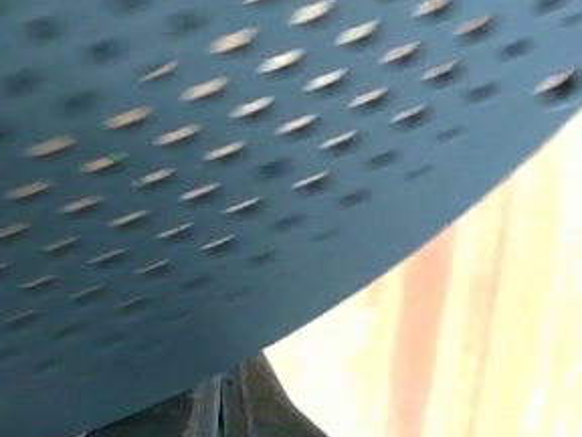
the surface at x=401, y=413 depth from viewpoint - 16.5cm
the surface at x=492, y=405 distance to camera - 17.2cm
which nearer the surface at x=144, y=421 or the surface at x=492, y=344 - The surface at x=144, y=421
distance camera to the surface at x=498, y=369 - 17.2cm
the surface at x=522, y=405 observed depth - 17.4cm
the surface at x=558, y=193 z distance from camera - 17.5cm
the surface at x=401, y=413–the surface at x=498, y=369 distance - 2.2cm
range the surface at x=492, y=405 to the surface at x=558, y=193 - 4.3cm
